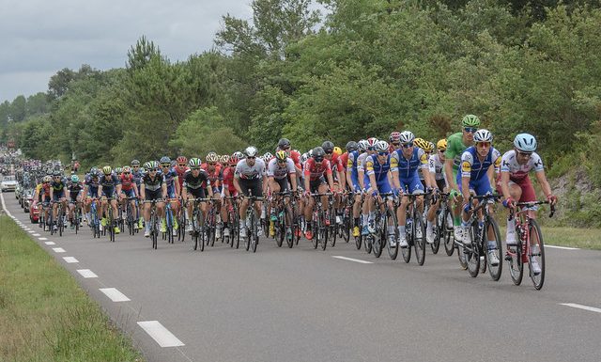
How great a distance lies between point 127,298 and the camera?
11516mm

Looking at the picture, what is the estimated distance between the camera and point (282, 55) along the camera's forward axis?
250ft

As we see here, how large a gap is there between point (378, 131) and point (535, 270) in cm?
2636

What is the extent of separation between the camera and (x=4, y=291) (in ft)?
40.4

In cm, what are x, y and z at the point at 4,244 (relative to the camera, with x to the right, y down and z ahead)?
(-690, 149, 2336)

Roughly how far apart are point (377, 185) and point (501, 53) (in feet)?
63.8

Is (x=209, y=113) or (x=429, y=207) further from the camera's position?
(x=209, y=113)

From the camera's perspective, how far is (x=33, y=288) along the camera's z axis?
42.1 ft

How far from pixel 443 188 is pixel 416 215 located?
302 centimetres

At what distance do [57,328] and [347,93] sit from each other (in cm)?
2916

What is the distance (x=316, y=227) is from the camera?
18.4 meters

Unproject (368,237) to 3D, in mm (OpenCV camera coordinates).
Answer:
(1115, 923, 16422)

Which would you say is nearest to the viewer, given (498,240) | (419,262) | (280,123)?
(498,240)

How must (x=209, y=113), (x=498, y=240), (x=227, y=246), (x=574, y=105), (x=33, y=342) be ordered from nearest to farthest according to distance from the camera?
(x=33, y=342)
(x=498, y=240)
(x=227, y=246)
(x=574, y=105)
(x=209, y=113)

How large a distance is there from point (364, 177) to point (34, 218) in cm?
2919

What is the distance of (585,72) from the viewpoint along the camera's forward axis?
2523 centimetres

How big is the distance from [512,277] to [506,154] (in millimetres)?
1426

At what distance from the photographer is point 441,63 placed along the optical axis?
3891 centimetres

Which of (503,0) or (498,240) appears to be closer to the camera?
(498,240)

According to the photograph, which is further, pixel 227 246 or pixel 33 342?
pixel 227 246

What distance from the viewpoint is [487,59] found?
3406cm

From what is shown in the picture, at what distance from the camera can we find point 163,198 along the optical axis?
21.9m

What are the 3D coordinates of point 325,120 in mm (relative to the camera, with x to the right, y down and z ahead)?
(962, -2324, 38781)
